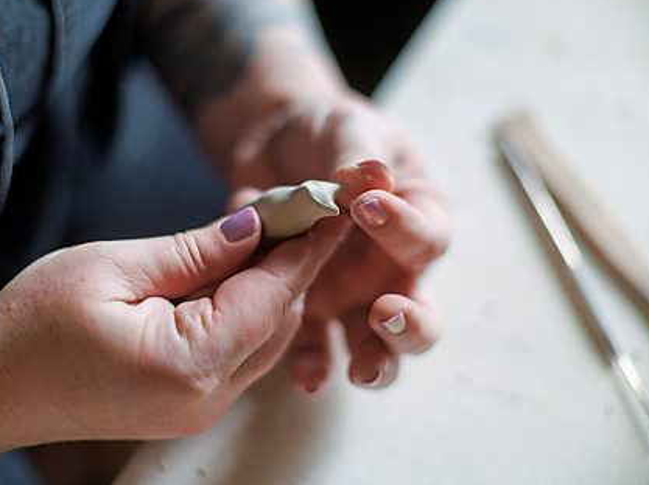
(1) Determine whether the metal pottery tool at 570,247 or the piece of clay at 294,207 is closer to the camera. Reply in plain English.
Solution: Of the metal pottery tool at 570,247 and the piece of clay at 294,207, nearest the camera position is the piece of clay.
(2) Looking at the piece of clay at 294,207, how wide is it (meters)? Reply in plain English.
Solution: The real-world width of the piece of clay at 294,207 is close to 0.018 meters.
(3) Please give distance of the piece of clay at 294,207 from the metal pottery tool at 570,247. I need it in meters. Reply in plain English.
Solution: The piece of clay at 294,207 and the metal pottery tool at 570,247 are 0.150 meters apart.
